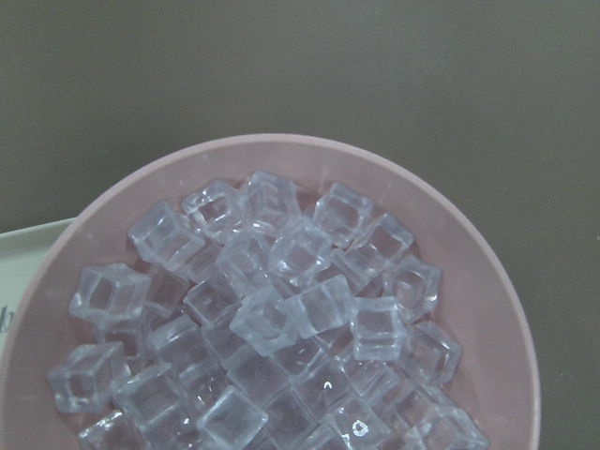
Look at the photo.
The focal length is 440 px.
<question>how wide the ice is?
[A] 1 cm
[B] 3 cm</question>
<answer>[B] 3 cm</answer>
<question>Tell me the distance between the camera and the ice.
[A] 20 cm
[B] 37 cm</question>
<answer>[A] 20 cm</answer>
